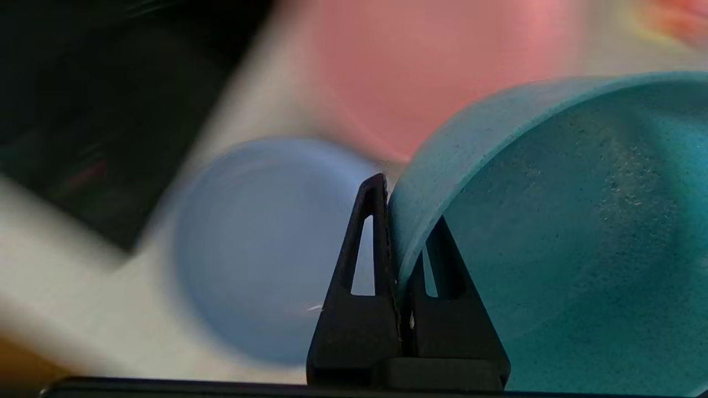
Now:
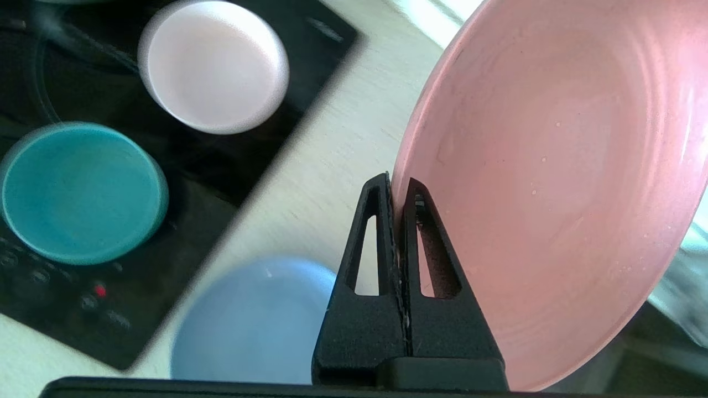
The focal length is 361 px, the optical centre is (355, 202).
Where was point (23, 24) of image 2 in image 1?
out of view
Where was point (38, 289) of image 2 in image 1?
out of view
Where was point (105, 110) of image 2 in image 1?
out of view
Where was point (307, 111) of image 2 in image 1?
out of view
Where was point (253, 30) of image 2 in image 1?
out of view
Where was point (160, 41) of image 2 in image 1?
out of view
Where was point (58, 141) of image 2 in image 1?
out of view
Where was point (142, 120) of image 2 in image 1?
out of view
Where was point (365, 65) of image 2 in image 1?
out of view
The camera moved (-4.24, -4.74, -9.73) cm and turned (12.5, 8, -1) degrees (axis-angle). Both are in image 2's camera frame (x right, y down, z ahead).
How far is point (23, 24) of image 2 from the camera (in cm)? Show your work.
Match in image 1: out of view, so can't triangulate
Depth: about 36.4 cm
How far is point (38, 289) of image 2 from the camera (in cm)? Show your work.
Match in image 1: out of view, so can't triangulate
Depth: about 35.1 cm
